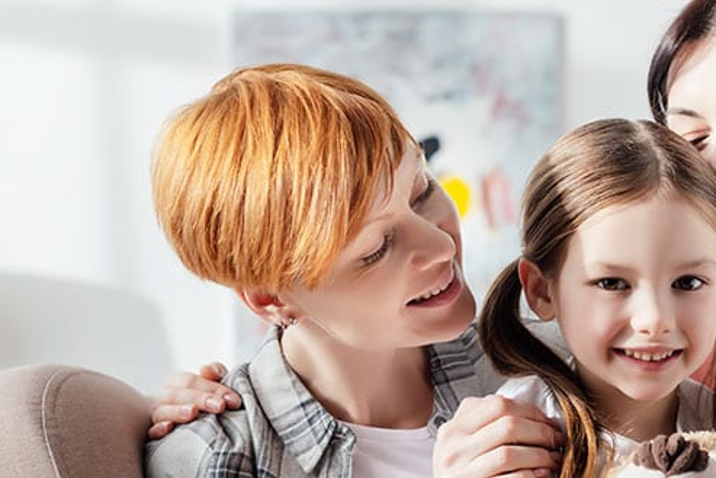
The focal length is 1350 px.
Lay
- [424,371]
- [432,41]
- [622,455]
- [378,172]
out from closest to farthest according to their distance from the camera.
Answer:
1. [622,455]
2. [378,172]
3. [424,371]
4. [432,41]

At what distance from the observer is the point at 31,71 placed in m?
3.77

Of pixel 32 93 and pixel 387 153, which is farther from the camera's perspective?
pixel 32 93

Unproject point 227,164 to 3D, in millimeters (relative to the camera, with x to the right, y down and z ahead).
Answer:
(-128, -73, 1359)

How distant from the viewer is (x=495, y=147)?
3600 mm

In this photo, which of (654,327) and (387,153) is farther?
(387,153)

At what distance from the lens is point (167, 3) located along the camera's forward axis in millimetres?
3776

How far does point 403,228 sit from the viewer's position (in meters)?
1.39

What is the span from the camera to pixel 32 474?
1387 mm

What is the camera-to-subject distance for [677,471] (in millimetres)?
940

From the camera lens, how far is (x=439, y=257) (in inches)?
54.3

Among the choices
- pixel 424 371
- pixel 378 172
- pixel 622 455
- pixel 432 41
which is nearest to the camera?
pixel 622 455

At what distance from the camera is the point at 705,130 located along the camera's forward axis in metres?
1.44

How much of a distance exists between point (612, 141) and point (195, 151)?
42 cm

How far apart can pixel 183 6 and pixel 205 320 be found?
86 cm

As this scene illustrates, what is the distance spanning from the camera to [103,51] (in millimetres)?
3780

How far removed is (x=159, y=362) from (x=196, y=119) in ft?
7.59

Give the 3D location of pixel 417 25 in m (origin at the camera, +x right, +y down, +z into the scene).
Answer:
(0.16, -0.57, 3.65)

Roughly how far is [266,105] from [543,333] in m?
0.44

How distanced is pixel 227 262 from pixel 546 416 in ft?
1.18

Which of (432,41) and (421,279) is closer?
(421,279)

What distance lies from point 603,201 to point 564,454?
0.24m

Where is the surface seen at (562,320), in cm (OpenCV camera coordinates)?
(19, 8, 126)
